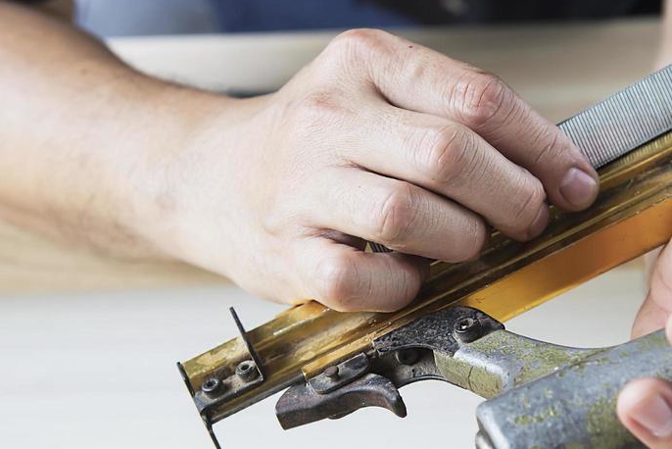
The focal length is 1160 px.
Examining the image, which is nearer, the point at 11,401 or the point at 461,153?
the point at 461,153

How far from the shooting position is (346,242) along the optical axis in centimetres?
43

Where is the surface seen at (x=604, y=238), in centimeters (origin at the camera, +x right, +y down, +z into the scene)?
(10, 1, 43)

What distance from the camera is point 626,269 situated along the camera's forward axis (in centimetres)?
59

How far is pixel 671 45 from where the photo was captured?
2.07 ft

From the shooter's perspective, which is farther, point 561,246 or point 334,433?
point 334,433

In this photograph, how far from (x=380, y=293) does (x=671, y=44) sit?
31 centimetres

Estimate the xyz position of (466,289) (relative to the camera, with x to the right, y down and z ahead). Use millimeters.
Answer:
(48, 24, 424)

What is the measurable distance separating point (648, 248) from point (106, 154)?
0.88ft

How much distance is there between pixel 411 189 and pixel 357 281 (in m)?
0.04

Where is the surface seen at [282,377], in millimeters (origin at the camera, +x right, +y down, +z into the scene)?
(-19, 54, 411)

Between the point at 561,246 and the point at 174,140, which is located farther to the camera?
the point at 174,140

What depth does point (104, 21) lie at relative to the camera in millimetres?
1035

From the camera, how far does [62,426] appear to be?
0.68 meters

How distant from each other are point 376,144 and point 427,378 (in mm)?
85

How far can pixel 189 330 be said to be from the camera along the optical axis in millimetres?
644

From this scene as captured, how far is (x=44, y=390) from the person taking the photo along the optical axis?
2.19ft

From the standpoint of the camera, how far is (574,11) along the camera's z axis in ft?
2.91

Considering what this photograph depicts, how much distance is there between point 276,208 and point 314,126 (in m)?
0.04

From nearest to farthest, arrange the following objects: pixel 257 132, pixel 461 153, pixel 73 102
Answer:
pixel 461 153, pixel 257 132, pixel 73 102

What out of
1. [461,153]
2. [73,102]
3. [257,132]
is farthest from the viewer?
[73,102]

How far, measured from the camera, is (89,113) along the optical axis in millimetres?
589

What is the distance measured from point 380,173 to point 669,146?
0.35 ft
